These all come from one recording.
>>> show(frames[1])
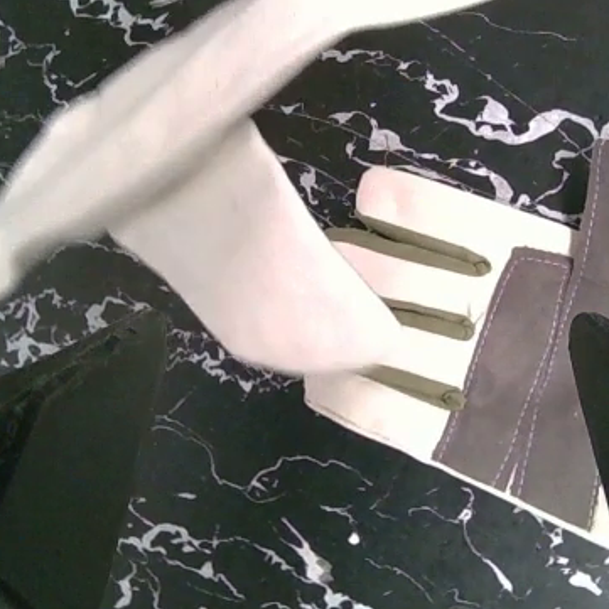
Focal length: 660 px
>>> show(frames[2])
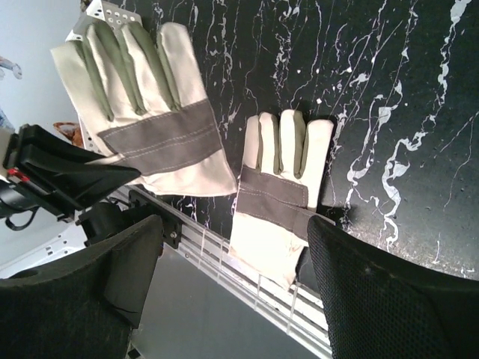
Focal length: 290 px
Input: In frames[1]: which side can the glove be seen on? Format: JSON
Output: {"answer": "right"}
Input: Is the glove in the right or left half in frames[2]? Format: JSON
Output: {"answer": "left"}
